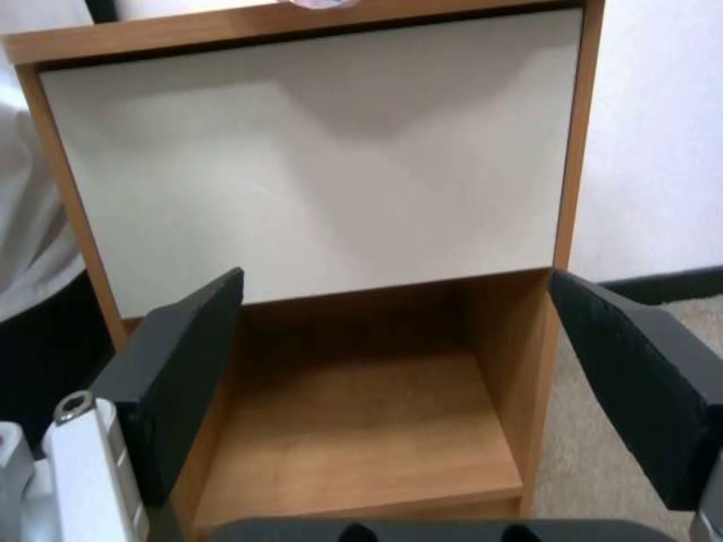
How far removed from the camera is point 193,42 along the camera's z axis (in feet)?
0.71

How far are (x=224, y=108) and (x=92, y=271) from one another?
14.8cm

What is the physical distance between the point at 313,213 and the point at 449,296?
41.1cm

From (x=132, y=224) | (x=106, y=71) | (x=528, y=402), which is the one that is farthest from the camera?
(x=528, y=402)

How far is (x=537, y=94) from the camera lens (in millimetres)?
248

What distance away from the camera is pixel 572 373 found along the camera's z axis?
1.991 feet

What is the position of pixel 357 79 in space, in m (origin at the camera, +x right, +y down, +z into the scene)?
(-0.002, -0.093, 0.240)

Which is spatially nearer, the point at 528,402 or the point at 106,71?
the point at 106,71

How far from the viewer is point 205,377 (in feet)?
0.33

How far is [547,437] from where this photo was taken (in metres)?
0.52

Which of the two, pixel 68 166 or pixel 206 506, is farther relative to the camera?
pixel 206 506

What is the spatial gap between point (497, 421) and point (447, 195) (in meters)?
0.28

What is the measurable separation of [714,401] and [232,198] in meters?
0.26

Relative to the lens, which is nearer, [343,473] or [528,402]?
[528,402]

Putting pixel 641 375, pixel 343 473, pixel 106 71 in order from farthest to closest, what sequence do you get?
pixel 343 473, pixel 106 71, pixel 641 375

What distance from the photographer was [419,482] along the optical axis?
409mm

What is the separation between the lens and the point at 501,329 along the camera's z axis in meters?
0.43

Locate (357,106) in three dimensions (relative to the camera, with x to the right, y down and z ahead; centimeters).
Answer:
(-0.2, -8.2, 24.6)

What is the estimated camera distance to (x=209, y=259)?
0.28m

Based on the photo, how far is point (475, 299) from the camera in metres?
0.52

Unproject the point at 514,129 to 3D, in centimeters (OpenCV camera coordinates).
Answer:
(10.8, -7.3, 25.7)

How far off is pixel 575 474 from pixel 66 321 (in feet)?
1.95

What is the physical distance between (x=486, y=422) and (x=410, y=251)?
261 millimetres
